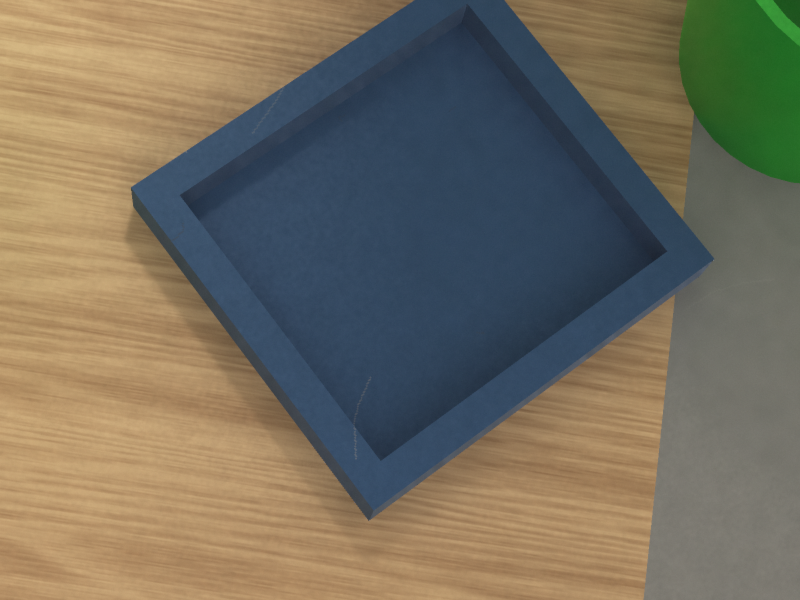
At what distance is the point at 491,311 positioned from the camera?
43.5 cm

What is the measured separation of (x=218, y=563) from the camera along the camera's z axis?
0.416m

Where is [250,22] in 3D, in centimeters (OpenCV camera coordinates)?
(-3.6, -6.8, 45.3)

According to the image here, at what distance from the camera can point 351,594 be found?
16.40 inches

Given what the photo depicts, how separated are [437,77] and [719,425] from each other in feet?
0.351

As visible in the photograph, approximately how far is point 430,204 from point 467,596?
92 mm

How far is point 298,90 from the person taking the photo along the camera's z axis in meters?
0.434

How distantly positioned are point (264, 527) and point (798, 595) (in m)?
0.123

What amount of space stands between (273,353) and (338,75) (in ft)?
0.227

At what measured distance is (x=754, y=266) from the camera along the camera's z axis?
0.448m

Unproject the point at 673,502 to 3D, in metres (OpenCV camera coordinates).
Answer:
(0.063, 0.047, 0.430)

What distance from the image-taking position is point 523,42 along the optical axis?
0.443 m

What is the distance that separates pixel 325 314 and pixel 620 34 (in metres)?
0.104

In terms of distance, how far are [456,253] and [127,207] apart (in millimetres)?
78

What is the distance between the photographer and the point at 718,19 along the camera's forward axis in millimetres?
401

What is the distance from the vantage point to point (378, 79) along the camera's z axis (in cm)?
44.8

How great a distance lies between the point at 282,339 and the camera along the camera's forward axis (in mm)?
417

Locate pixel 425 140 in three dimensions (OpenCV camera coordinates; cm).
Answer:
(0.6, -3.8, 44.5)
